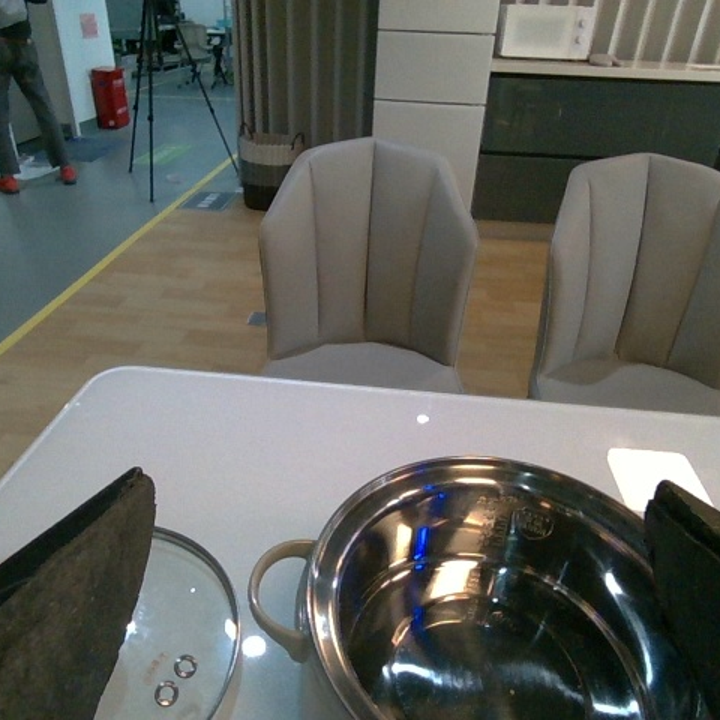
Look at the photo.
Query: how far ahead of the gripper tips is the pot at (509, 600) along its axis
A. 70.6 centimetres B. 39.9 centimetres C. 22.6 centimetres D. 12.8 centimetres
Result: C
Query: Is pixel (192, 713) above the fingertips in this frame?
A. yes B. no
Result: B
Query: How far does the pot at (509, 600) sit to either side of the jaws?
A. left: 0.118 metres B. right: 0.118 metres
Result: B
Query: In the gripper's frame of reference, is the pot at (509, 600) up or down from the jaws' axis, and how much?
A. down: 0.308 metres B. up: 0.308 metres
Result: A
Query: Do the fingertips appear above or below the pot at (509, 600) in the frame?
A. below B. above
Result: B
